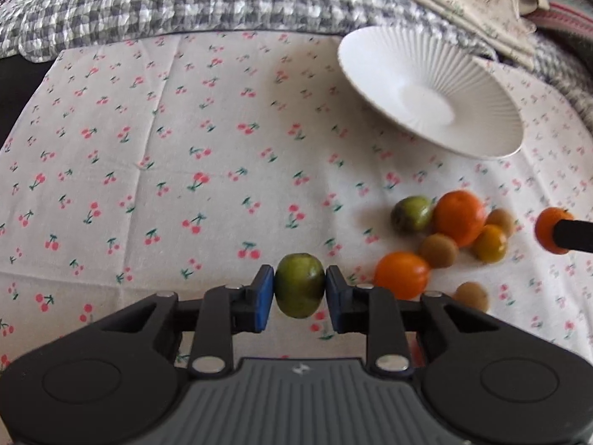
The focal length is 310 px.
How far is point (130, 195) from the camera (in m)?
0.21
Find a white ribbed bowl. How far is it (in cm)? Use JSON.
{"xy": [417, 78], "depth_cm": 33.2}
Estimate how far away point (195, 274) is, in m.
0.19
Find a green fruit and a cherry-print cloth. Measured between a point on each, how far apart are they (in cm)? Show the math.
Green fruit: at (300, 276), depth ≈ 13.7 cm
Cherry-print cloth: at (177, 162), depth ≈ 23.6 cm
Difference across the image ≈ 11.7 cm
Depth difference = 23.6 - 13.7 = 9.9 cm
Straight-line distance = √(difference across the image² + depth difference²) = √(11.7² + 9.9²) = 15.3 cm
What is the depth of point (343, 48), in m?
0.28
